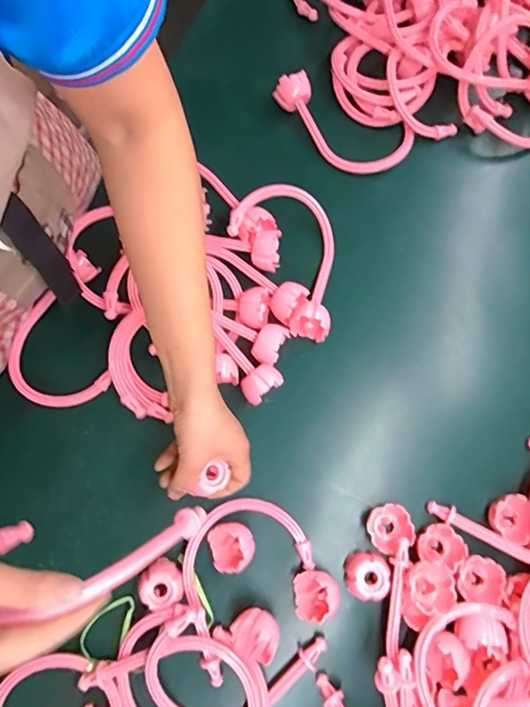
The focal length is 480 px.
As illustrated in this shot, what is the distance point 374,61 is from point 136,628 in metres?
0.778

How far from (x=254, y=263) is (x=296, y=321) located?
93mm

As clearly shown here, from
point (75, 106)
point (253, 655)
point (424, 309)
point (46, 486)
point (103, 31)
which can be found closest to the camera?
point (103, 31)

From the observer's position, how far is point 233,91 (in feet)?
2.585

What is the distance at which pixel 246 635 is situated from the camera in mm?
481

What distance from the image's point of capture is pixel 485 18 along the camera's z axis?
648mm

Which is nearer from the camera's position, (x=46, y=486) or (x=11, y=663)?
(x=11, y=663)

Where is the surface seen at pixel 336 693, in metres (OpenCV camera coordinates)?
(0.073, 0.348, 0.488)

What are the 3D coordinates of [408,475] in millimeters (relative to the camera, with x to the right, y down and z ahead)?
(171, 145, 568)

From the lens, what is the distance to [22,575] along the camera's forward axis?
0.290 m

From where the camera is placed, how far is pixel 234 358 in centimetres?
55.5

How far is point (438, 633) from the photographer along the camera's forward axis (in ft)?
1.593

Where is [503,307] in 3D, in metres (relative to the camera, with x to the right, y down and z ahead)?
(0.297, -0.057, 0.595)

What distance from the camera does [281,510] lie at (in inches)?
21.16

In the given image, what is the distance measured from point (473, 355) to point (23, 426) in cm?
55.7

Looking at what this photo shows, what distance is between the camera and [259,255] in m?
0.589

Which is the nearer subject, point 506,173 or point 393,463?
point 393,463

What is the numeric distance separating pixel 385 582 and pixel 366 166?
525 mm

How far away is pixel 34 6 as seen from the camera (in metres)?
0.234

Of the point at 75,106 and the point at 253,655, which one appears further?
the point at 253,655

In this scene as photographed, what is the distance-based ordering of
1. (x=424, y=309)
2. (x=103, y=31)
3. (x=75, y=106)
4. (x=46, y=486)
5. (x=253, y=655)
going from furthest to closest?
(x=424, y=309) → (x=46, y=486) → (x=253, y=655) → (x=75, y=106) → (x=103, y=31)

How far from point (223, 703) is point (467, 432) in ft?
1.389

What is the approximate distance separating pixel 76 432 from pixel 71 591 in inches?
11.92
